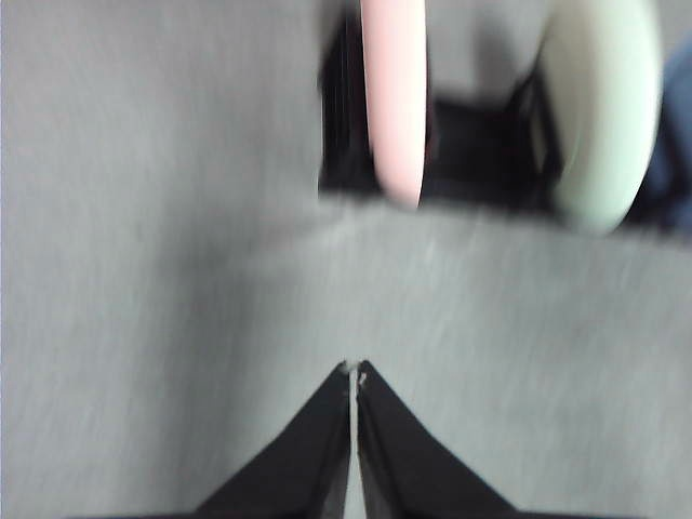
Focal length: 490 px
farther from lens, the surface at (76, 32) or the surface at (114, 502): The surface at (76, 32)
the surface at (514, 135) camera range: 0.441 meters
nearer of the surface at (98, 329) and the surface at (329, 390): The surface at (329, 390)
the surface at (170, 497) depth from viewpoint: 0.282 meters
lens-to-surface at (47, 417) distance: 0.276 meters
